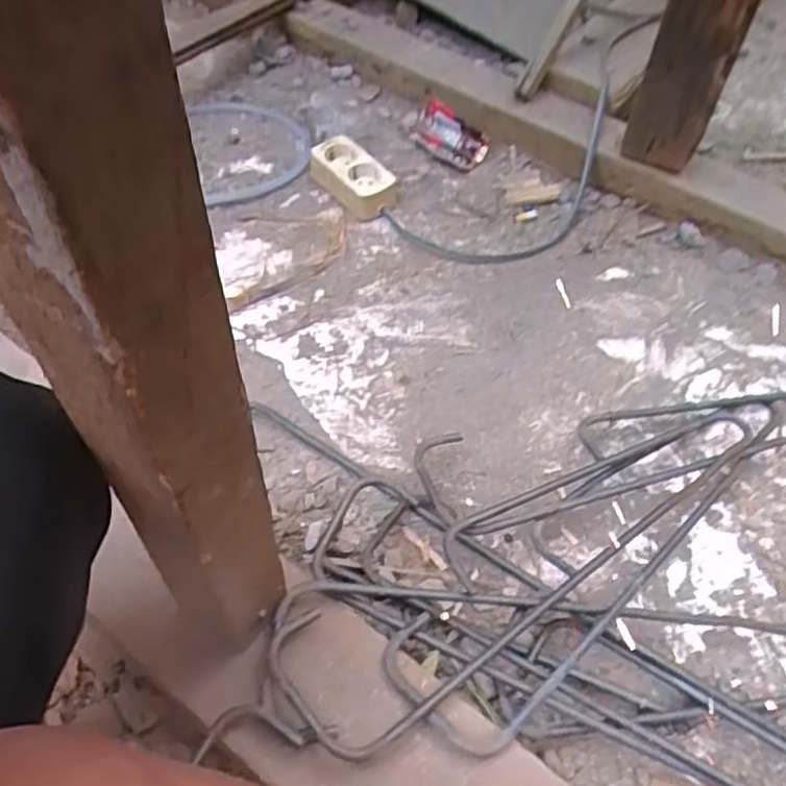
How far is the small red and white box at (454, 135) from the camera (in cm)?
90.4
